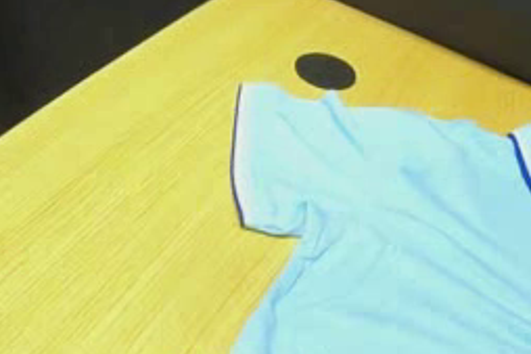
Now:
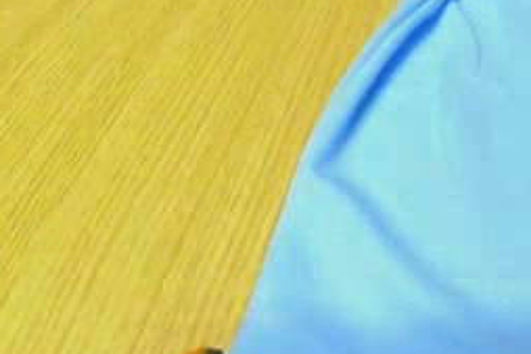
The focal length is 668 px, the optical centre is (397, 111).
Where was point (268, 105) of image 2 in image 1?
out of view
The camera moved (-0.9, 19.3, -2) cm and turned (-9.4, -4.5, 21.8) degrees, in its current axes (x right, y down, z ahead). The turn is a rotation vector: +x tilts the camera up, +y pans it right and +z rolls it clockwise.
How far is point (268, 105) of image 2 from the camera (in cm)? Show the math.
Same point in image 1: out of view, so can't triangulate
Estimated depth: about 22.4 cm
